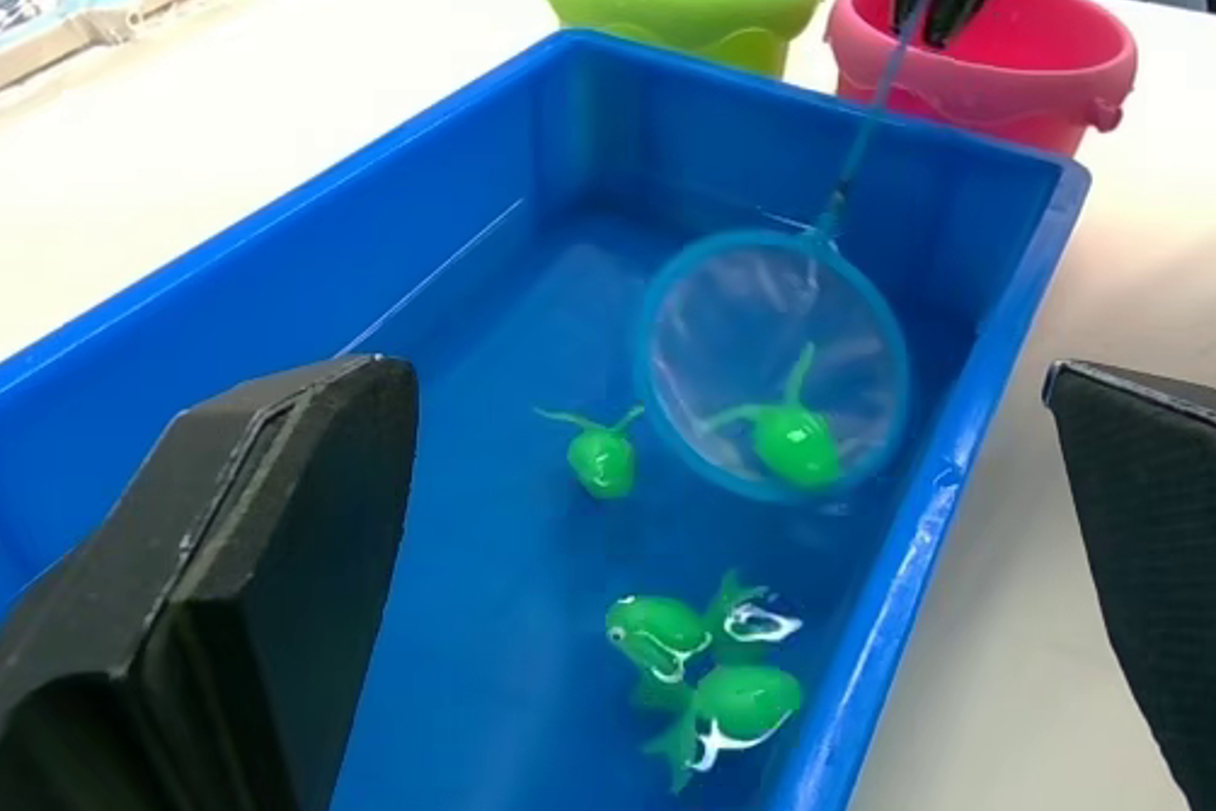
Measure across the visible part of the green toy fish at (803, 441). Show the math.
True size ≈ 2.6 cm
Edge pixels: (774, 404), (835, 482)
Apparent size = sqrt((835 - 774)^2 + (482 - 404)^2) = 99 px
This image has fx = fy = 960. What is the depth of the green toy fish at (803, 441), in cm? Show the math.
Depth = focal length * true size / apparent size = 960 * 2.6 / 99 = 25.2 cm
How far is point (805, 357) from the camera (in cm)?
27.5
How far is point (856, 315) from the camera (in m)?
0.278
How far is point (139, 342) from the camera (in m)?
0.219
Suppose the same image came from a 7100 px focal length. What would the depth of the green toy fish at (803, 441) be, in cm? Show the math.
Depth = focal length * true size / apparent size = 7100 * 2.6 / 99 = 186.5 cm
